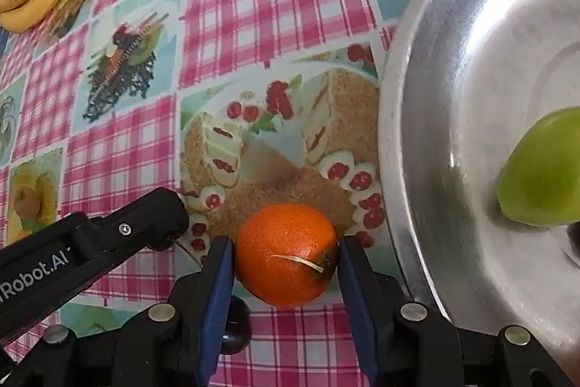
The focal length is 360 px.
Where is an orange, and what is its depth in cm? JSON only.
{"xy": [285, 247], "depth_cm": 11.3}
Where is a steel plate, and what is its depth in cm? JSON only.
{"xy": [527, 22], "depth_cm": 13.3}
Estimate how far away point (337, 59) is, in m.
0.173
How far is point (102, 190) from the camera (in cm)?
22.1
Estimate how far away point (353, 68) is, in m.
0.169
